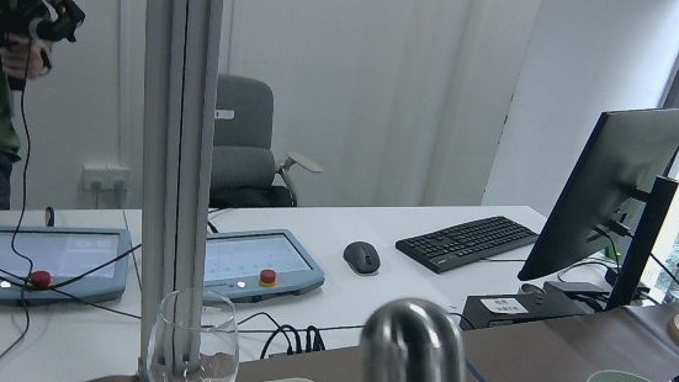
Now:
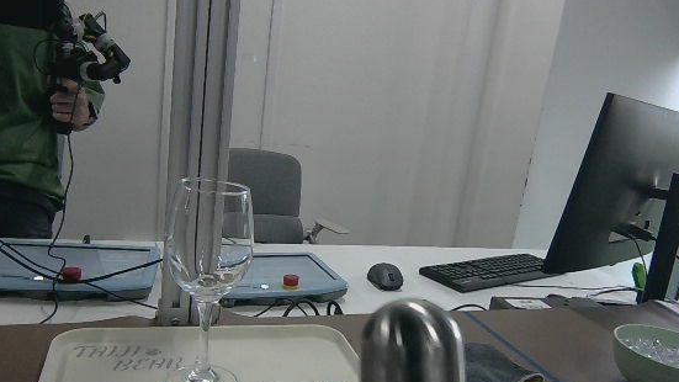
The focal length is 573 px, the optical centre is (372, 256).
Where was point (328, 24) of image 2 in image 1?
out of view
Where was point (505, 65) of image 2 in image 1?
out of view
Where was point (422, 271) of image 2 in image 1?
[398, 246]
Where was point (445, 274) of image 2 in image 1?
[421, 251]
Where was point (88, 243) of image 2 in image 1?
[52, 224]
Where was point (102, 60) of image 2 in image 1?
[54, 16]
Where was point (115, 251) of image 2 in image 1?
[82, 237]
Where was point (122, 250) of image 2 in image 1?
[90, 235]
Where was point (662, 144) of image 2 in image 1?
[651, 144]
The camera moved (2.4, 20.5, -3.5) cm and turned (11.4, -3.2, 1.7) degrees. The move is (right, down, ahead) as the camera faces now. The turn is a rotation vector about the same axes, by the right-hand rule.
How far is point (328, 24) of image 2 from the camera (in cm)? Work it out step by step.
Same point in image 1: out of view, so can't triangulate
Depth by eye ≈ 257.5 cm
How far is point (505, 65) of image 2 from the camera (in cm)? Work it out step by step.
Same point in image 1: out of view, so can't triangulate
Depth by eye ≈ 249.1 cm
